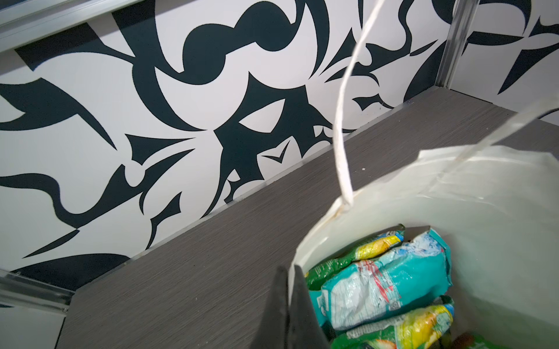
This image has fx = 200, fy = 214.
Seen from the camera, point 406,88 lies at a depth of 607 mm.
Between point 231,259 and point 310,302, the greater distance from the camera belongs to point 231,259.
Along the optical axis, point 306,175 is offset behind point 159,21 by 210 mm.
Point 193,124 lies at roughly 395 mm from the camera.
